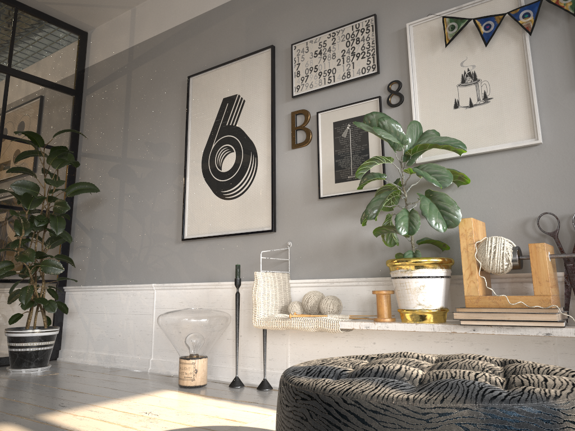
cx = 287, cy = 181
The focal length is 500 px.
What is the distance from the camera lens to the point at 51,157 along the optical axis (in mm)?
3765

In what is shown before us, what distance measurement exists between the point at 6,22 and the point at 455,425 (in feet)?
15.1

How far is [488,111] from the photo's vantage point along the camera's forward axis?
237 cm

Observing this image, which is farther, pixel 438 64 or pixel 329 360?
pixel 438 64

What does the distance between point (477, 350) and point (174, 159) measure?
244 centimetres

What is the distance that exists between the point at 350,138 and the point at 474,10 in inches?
35.5

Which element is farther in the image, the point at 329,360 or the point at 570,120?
the point at 570,120

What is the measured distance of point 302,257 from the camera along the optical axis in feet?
9.46

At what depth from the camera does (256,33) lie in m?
3.43

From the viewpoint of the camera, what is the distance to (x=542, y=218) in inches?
85.6

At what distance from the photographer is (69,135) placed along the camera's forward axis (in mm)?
4503

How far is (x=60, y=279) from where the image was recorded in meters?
3.84

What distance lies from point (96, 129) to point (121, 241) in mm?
1117

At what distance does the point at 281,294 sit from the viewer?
9.13 feet

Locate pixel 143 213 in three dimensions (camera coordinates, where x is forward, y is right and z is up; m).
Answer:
(3.82, -1.11, -0.25)

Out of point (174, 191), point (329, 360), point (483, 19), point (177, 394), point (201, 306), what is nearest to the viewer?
point (329, 360)

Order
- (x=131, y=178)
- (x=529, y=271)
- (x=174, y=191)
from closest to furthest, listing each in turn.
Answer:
(x=529, y=271) < (x=174, y=191) < (x=131, y=178)

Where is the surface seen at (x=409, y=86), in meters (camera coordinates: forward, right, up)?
(2.66, 0.66, 0.51)

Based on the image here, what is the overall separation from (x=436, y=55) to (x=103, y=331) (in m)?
3.13

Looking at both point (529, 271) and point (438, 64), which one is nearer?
point (529, 271)

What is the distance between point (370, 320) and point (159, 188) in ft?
6.66

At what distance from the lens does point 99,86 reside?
178 inches

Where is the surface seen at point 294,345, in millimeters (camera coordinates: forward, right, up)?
(2811, 40, -931)
